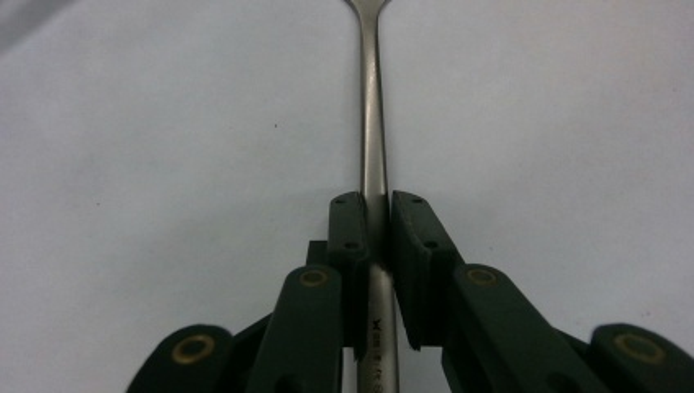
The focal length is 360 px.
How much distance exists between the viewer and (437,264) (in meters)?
0.07

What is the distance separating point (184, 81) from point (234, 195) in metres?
0.04

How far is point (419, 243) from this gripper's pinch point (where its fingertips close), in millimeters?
42

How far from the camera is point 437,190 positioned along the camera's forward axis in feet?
0.36

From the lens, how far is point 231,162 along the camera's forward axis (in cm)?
10.8

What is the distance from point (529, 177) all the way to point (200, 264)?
105 mm

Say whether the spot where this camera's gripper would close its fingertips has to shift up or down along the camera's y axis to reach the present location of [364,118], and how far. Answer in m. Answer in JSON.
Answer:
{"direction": "up", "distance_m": 0.031}

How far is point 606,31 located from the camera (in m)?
0.11

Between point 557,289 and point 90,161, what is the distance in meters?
0.15

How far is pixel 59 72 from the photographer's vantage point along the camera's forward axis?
10.5 cm

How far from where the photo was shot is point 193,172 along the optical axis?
4.23 inches

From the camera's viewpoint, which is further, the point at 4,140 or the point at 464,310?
the point at 4,140

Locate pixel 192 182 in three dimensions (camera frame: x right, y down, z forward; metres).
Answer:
(-0.047, -0.004, 0.107)

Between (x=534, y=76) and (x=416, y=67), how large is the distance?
3.7cm

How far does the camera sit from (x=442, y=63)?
4.30 inches

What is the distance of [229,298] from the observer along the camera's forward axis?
0.356 feet

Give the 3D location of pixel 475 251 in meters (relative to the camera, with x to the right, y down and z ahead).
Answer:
(0.040, 0.017, 0.111)

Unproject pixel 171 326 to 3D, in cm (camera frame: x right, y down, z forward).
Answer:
(-5.4, 4.0, 10.8)

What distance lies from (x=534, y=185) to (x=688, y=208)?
0.05 metres

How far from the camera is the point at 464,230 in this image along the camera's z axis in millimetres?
111

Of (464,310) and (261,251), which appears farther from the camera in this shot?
(261,251)

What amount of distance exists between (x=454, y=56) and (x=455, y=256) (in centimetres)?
6.8

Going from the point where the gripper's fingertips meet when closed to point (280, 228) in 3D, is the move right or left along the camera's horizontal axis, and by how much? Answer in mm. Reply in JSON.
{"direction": "left", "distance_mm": 30}

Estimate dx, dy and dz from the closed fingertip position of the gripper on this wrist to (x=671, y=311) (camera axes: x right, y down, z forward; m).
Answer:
(0.095, 0.030, 0.000)
